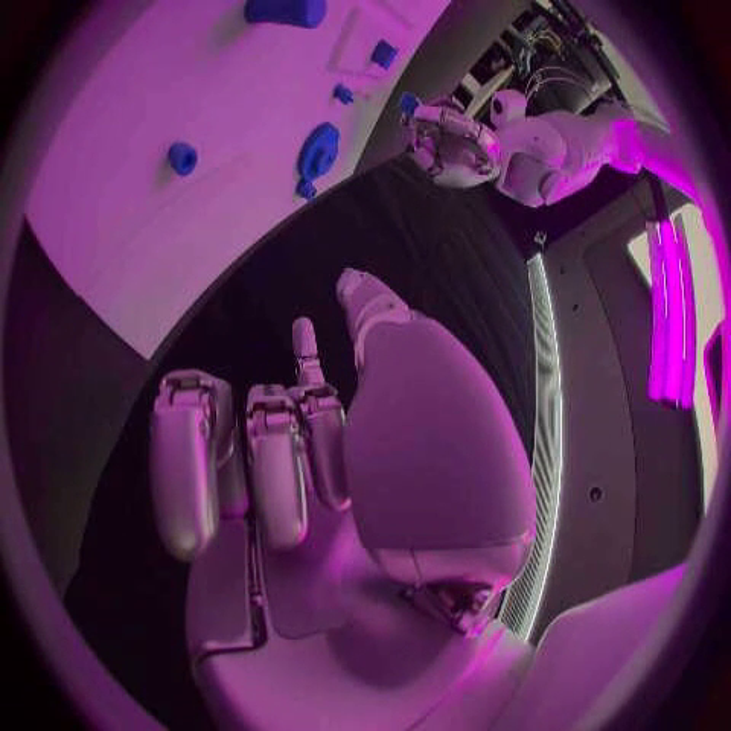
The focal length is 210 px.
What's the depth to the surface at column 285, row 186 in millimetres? 197 mm
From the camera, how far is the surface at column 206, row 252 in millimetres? 154 mm
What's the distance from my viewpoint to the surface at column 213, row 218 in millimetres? 136 mm
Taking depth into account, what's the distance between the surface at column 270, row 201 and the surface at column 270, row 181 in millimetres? 26 mm
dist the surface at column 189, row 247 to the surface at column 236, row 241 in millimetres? 68 mm
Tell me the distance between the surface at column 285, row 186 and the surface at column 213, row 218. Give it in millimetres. 97 mm
